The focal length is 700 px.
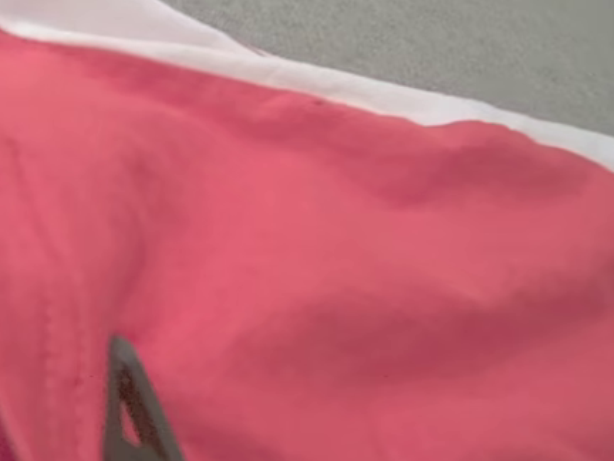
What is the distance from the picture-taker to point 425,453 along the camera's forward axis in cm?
15.1

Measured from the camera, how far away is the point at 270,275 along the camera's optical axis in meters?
0.15

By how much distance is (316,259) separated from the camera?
15.7 cm

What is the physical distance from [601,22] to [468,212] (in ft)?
0.82

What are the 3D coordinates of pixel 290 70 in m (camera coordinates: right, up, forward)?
(-0.005, 0.041, 0.193)

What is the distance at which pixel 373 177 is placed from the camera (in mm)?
194

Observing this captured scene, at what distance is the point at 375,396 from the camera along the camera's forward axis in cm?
15.5

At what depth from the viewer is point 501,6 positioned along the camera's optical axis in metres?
0.35

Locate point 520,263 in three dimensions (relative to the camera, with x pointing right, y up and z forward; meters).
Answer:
(0.051, -0.009, 0.196)

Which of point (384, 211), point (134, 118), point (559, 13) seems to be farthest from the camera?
point (559, 13)

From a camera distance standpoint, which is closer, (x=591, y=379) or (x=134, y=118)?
(x=134, y=118)

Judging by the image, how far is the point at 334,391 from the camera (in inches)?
5.77

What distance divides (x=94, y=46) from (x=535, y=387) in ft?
0.43

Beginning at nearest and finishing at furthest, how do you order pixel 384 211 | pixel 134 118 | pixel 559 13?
pixel 134 118 < pixel 384 211 < pixel 559 13

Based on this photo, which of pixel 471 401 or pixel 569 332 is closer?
pixel 471 401

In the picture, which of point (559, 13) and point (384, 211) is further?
point (559, 13)

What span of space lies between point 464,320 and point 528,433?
0.03 metres

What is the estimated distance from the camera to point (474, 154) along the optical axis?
211 mm

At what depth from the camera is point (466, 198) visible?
0.21m

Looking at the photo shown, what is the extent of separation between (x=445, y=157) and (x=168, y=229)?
9.1 centimetres

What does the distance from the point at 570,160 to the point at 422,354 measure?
9.9cm

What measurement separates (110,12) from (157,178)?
49 mm

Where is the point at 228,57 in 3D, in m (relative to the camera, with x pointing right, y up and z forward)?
(-0.020, 0.043, 0.181)
